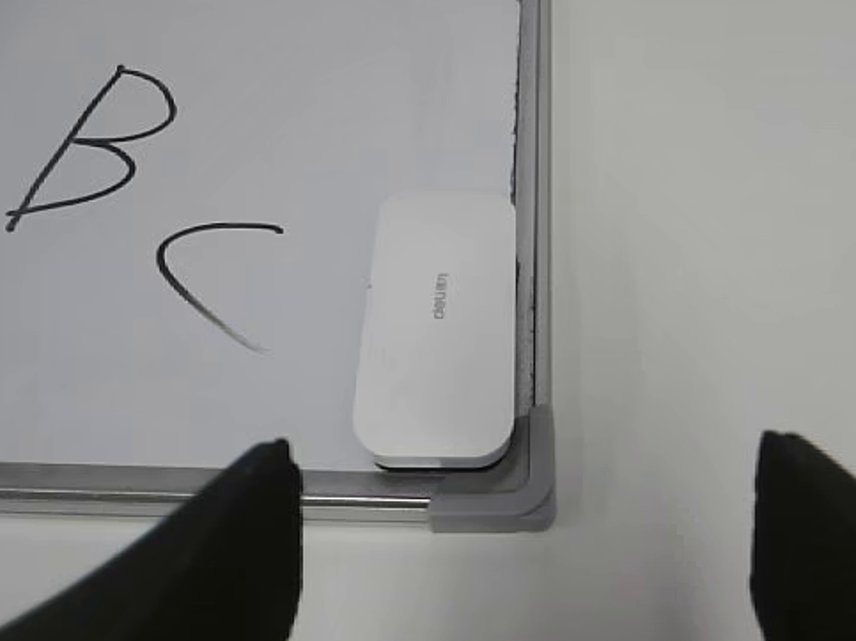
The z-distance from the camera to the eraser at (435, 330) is 35 cm.
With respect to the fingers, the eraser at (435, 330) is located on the left.
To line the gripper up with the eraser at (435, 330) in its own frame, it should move 3 cm to the left and 8 cm down.
